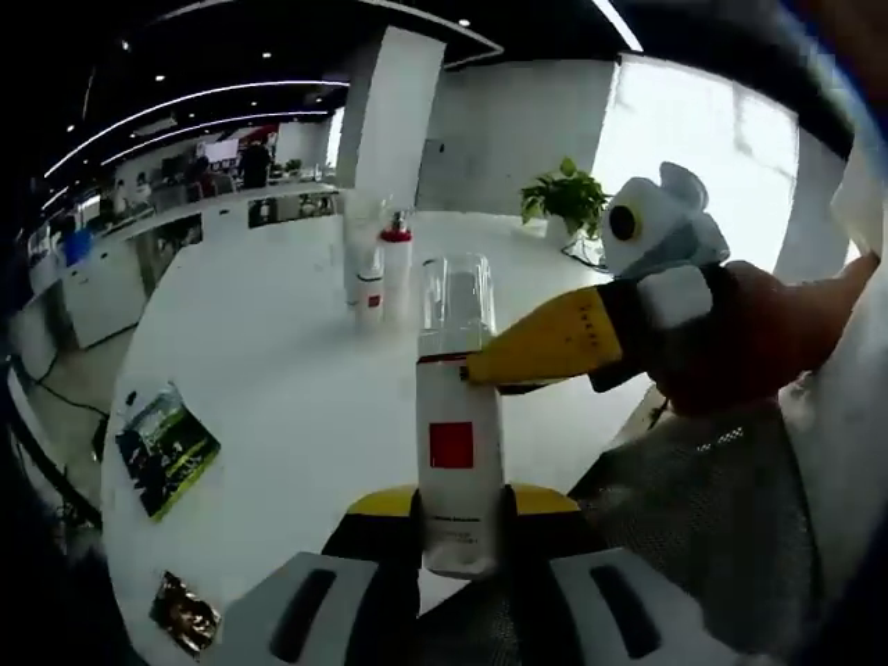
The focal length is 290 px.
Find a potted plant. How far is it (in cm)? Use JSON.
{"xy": [562, 188], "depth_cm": 94.5}
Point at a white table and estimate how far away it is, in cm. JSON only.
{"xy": [278, 375], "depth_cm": 29.0}
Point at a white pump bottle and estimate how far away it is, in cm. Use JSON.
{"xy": [455, 458], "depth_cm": 9.3}
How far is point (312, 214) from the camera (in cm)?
420.8
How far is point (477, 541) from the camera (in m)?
0.09
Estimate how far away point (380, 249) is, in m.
0.34
